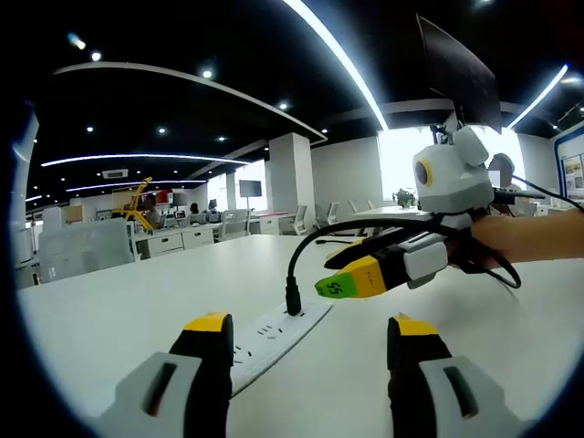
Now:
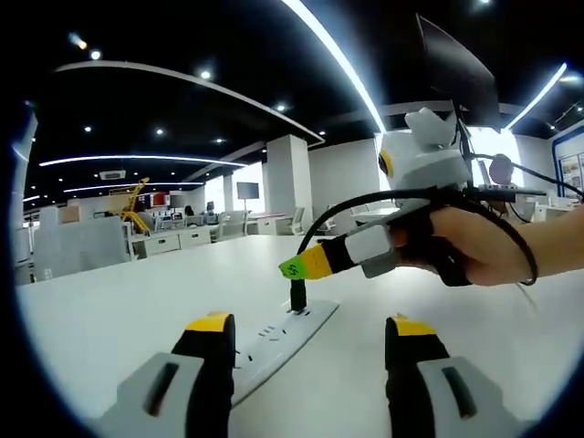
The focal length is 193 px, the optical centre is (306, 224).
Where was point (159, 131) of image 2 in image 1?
[161, 130]
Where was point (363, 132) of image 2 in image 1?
[366, 130]
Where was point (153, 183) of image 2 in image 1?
[156, 182]
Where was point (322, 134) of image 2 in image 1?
[325, 132]
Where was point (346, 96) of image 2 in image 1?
[349, 94]
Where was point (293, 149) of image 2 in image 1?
[295, 147]
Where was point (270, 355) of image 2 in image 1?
[268, 351]
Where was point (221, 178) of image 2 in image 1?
[223, 176]
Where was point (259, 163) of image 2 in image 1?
[262, 161]
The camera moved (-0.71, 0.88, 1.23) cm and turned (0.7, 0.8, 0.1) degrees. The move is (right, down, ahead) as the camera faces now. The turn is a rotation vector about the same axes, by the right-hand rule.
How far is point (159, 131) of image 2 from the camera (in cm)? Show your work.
Match in image 1: (161, 130)
Lens distortion: too large to triangulate
Depth by eye ≈ 273.1 cm
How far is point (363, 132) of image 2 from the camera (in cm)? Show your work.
Match in image 1: (366, 130)
Lens distortion: too large to triangulate
Depth by eye ≈ 448.2 cm
